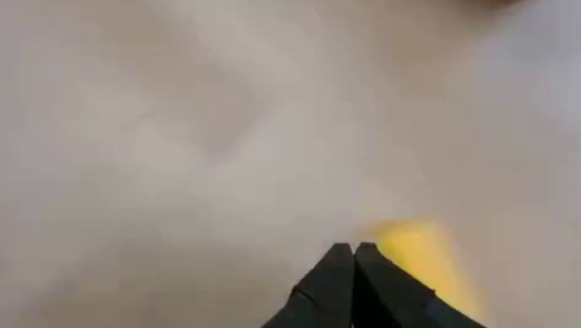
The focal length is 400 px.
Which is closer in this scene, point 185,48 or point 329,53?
point 185,48

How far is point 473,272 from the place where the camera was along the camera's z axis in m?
0.22

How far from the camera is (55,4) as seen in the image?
17.8 cm

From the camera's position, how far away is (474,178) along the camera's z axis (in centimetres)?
23.0

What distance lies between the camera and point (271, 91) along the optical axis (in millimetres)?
201

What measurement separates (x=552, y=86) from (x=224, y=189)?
0.766 ft

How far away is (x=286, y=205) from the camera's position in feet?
0.63

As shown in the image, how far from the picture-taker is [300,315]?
0.06 m

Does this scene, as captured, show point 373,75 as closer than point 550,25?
Yes

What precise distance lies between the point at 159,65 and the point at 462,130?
17.1cm

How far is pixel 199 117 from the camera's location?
0.615 ft

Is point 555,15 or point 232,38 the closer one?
point 232,38

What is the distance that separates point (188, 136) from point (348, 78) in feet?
0.30

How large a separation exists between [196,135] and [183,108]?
14 millimetres

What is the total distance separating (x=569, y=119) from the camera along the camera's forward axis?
26.3cm

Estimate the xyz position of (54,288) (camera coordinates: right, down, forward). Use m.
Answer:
(-0.092, 0.049, 0.158)

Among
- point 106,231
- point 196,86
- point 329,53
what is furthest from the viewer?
point 329,53

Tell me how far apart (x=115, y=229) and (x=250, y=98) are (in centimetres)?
8.4

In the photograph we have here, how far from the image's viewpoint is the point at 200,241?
0.582ft

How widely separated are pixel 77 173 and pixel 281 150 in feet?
0.29

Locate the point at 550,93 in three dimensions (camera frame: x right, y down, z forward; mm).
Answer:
(178, -48, 262)

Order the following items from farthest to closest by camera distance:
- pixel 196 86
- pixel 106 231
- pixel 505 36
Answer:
pixel 505 36 > pixel 196 86 > pixel 106 231

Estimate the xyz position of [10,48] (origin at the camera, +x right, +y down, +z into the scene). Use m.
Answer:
(-0.113, -0.046, 0.170)
